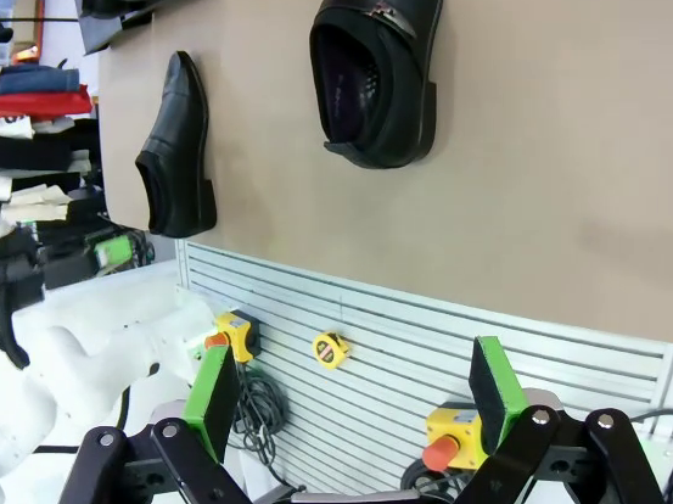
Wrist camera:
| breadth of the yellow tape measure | 6.2 cm |
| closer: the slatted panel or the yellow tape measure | the slatted panel |
